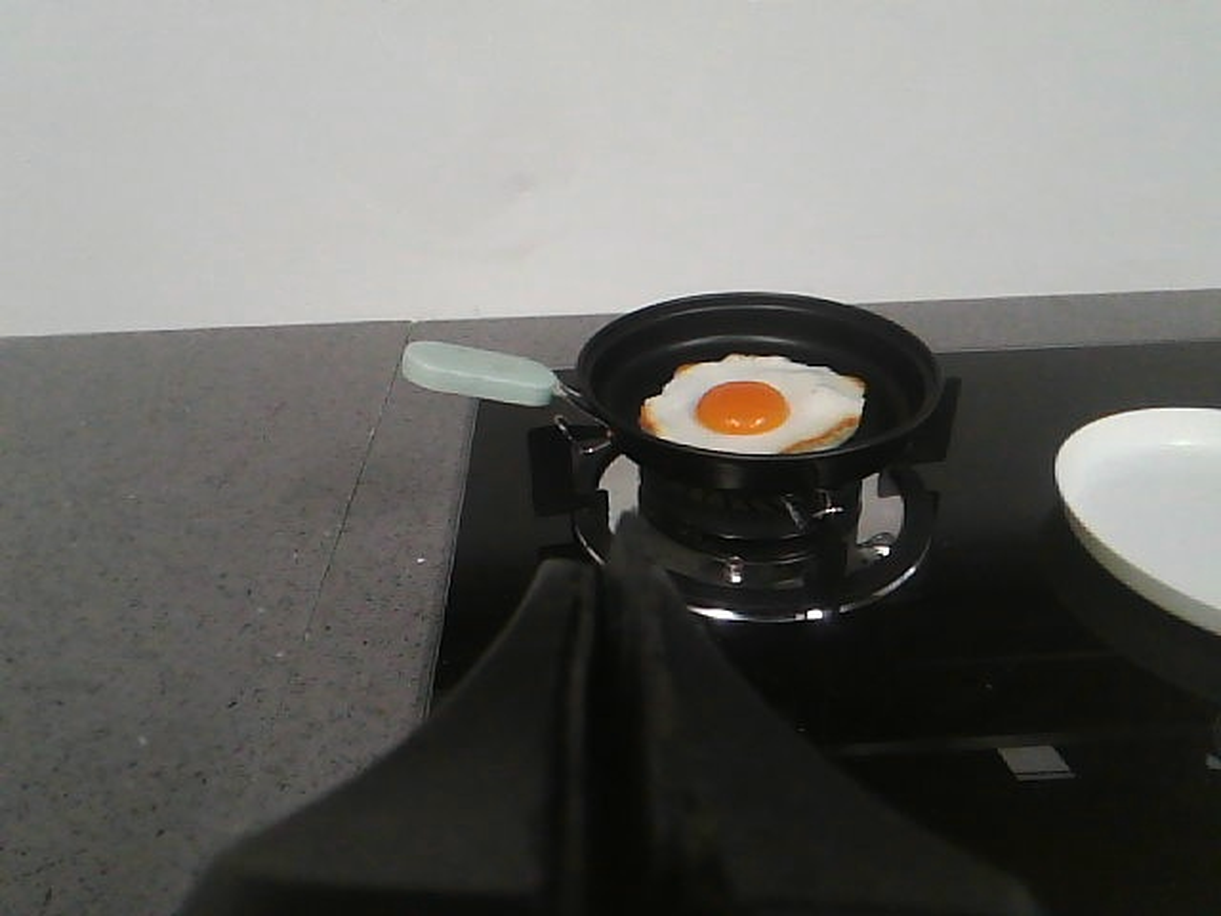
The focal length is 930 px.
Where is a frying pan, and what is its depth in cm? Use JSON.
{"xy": [624, 363], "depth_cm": 47.7}
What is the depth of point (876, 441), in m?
0.371
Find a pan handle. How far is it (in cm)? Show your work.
Pixel: (443, 367)
Opposite edges: (404, 360), (560, 387)
Size in pixels = √((560 − 404)² + (387 − 360)²) = 158 px
Real size ≈ 6.5 cm
Distance from the camera = focal length × real size / size in pixels = 930 × 6.5 / 158 = 38.3 cm
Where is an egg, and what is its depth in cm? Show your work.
Pixel: (748, 405)
Opposite edges: (648, 398), (863, 410)
Size in pixels = √((863 − 648)² + (410 − 398)²) = 215 px
Real size ≈ 9.9 cm
Distance from the camera = focal length × real size / size in pixels = 930 × 9.9 / 215 = 42.8 cm
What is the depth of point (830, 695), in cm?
37.0
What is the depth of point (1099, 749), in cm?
34.7
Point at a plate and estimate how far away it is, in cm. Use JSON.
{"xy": [1138, 472], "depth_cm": 48.8}
